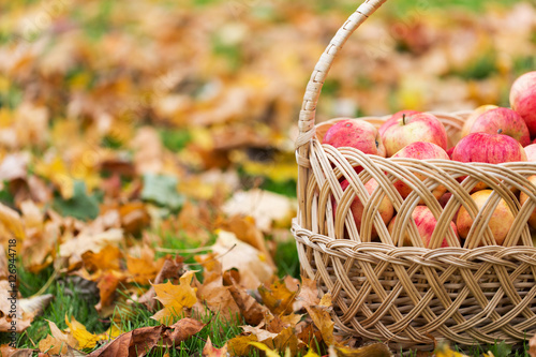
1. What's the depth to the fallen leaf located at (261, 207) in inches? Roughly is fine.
41 inches
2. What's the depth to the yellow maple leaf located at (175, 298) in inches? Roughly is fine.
29 inches
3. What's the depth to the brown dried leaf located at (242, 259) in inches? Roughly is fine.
33 inches
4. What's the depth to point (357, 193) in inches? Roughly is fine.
27 inches
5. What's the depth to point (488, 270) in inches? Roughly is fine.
27 inches
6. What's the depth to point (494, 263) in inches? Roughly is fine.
26 inches
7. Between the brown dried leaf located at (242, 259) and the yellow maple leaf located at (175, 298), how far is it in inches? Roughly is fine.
5 inches
